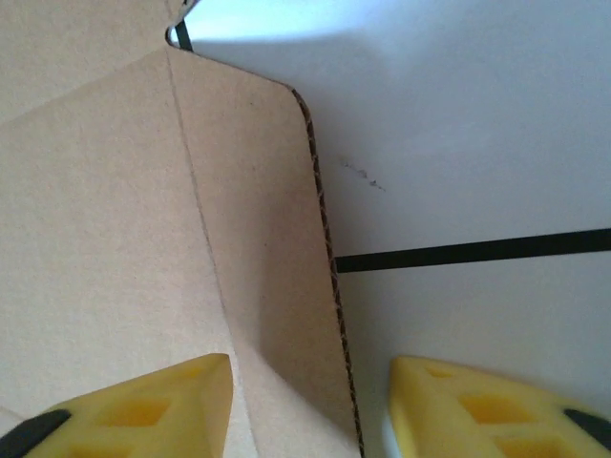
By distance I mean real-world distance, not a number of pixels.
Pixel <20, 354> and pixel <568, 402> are 25.3 centimetres apart.
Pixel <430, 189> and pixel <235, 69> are 5.2 centimetres apart.
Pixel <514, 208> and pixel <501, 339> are 2.6 centimetres apart.
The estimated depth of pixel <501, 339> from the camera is 7.2 centimetres.
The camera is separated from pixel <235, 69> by 8.6 centimetres.
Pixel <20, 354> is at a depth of 20.9 centimetres.
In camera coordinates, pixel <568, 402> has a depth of 6.3 centimetres.
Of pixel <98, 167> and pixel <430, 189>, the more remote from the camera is pixel <98, 167>.
